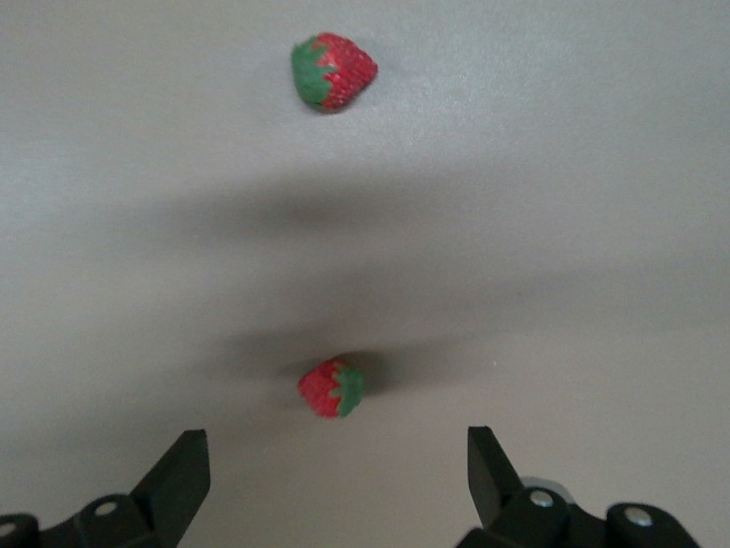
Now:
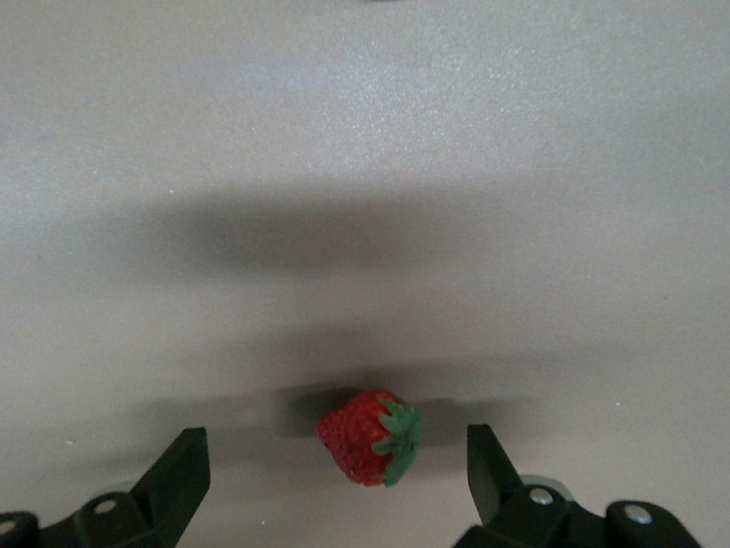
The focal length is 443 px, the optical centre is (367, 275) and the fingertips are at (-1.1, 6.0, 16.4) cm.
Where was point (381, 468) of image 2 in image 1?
[334, 406]
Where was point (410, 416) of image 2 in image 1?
[354, 374]
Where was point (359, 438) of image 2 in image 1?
[320, 390]
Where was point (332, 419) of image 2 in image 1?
[306, 378]
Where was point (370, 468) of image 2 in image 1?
[327, 407]
